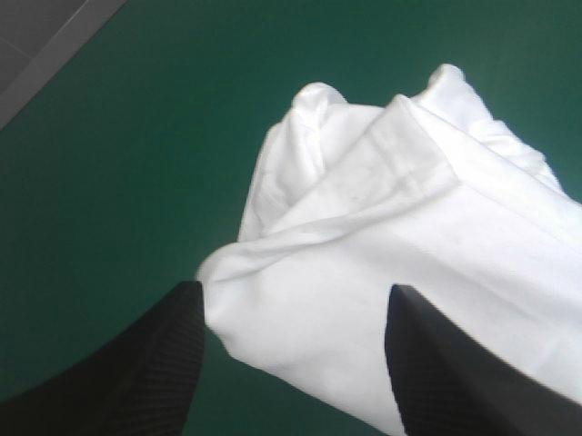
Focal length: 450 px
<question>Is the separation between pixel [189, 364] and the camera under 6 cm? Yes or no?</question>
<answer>no</answer>
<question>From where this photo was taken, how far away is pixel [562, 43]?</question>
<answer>~26.2 cm</answer>
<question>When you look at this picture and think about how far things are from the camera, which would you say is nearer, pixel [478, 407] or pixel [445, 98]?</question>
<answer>pixel [478, 407]</answer>
